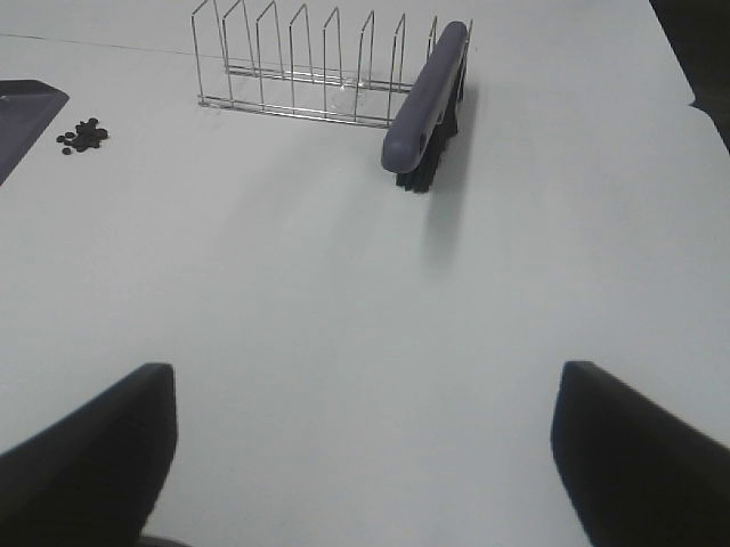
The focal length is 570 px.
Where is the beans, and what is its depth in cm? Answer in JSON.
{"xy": [82, 136], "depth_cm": 59.8}
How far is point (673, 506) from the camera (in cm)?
8.0
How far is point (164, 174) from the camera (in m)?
0.562
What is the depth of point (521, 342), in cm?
43.3
